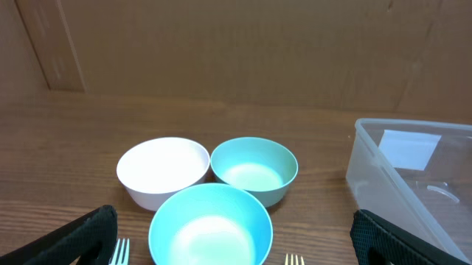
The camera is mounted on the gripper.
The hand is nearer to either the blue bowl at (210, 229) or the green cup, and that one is the blue bowl.
